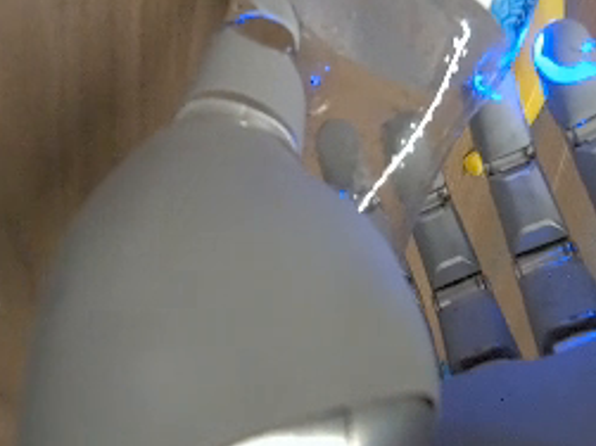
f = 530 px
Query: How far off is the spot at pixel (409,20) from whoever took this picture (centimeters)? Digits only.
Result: 11.0
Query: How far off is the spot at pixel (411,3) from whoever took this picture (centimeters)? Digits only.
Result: 10.9
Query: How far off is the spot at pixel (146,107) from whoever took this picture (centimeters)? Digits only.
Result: 21.4
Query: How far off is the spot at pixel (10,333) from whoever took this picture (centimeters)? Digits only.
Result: 20.8
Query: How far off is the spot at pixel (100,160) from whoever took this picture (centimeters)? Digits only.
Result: 21.0
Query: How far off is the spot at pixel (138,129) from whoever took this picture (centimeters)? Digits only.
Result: 21.5
